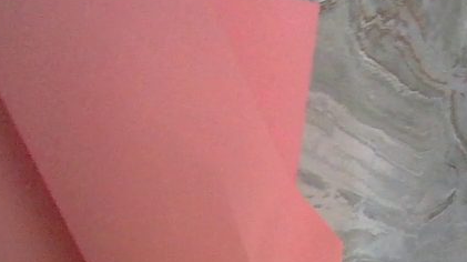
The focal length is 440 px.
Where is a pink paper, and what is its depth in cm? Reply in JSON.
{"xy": [131, 103], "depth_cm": 6.0}
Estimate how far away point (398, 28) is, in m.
0.122
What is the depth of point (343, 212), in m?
0.129
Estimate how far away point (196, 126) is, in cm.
6.7
